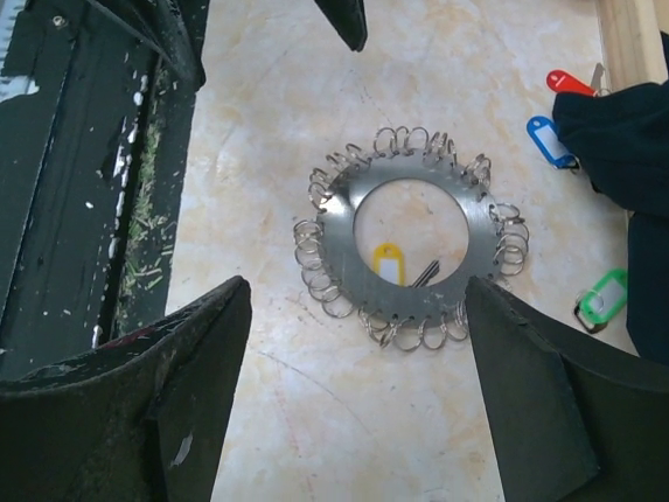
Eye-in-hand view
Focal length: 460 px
[request] The red-tagged key near [562, 82] or the yellow tag: which is closer to the fingertips of the gripper?
1. the yellow tag
2. the red-tagged key
[reply] 1
[request] Across the image, toward the blue-tagged key near [541, 127], which way does the yellow tag need to go? Left or right?
1. left
2. right
[reply] 2
[request] in the frame, does the green-tagged key near [603, 302] sit left or right of the yellow tag?
1. right
2. left
[reply] 1
[request] Does a forward move of 14 in leave the gripper's fingertips short of the blue-tagged key near [541, 127]?
1. No
2. Yes
[reply] 1
